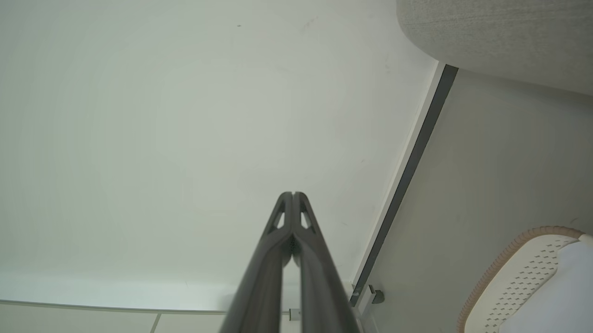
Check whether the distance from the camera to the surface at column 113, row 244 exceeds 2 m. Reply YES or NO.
NO.
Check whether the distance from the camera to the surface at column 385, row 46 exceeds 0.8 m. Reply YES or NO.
NO.
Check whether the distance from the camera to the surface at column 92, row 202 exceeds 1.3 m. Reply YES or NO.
NO.
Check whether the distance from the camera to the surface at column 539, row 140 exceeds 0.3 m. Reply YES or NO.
YES.
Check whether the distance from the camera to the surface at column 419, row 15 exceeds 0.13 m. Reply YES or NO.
YES.
